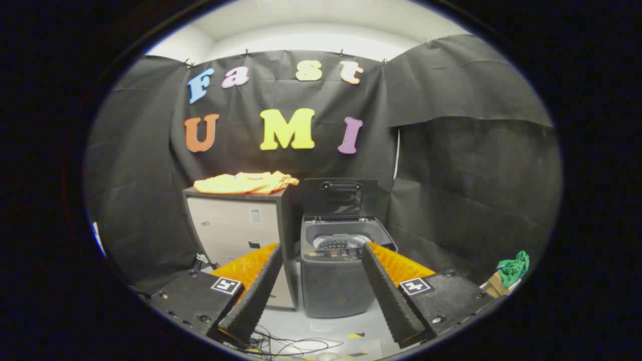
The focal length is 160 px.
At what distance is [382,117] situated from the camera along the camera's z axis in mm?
1077

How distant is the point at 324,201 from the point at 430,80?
989 mm

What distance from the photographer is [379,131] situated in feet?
3.616

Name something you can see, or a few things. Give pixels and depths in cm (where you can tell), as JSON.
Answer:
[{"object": "pale ceiling", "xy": [313, 9]}, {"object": "orange clothes", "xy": [245, 183], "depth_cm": 52.7}, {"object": "cabinet", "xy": [236, 230], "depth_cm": 48.7}, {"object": "open-lidded washing machine", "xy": [336, 271], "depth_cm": 51.6}]

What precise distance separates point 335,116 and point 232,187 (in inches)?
33.75

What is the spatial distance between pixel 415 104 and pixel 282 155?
0.929m

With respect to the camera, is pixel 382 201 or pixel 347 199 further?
pixel 382 201

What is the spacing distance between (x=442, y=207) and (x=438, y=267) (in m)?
0.474

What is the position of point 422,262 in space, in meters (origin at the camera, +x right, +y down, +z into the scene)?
(0.685, 0.619, 0.902)

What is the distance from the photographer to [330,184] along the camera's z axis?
2.574ft

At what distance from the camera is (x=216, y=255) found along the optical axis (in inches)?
20.24

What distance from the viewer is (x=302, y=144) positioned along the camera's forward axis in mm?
1017

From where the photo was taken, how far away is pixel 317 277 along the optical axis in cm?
52.4

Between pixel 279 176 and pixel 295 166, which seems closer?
pixel 279 176

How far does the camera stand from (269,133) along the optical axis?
0.949 metres

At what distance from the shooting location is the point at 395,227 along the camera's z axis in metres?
1.197

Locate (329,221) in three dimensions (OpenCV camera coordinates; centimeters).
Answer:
(2.1, 20.0, 80.6)

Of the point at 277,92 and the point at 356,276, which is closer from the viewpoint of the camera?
the point at 356,276
